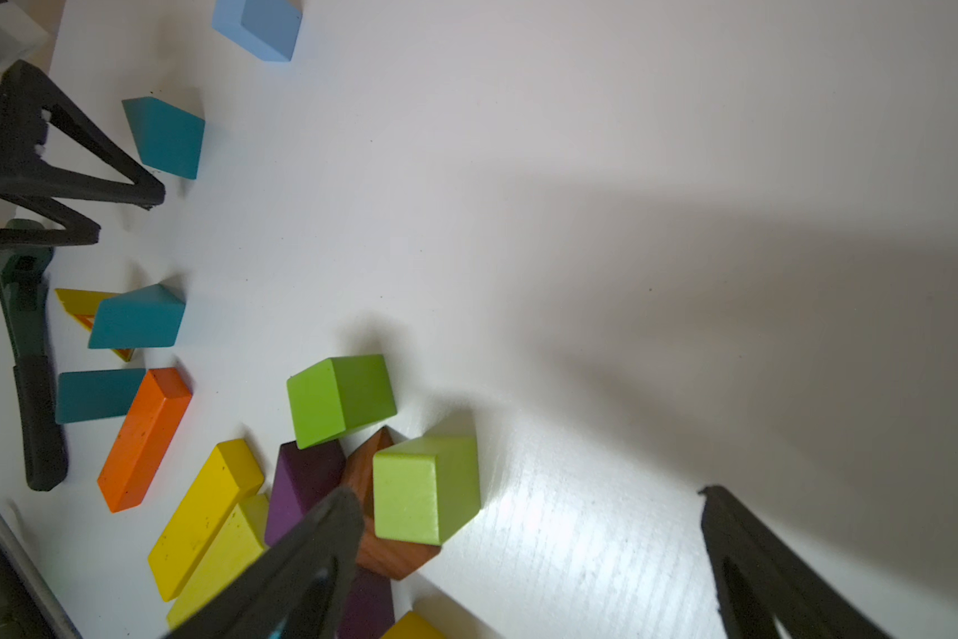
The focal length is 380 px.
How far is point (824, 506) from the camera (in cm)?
11.9
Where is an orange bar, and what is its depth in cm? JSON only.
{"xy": [164, 395], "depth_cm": 22.8}
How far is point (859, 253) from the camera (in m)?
0.121
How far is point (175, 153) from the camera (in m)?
0.247
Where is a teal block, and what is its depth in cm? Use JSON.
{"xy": [167, 130], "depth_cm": 24.2}
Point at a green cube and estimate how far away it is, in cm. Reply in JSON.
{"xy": [427, 498], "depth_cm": 13.6}
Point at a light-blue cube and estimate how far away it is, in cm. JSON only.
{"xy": [256, 17], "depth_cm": 21.1}
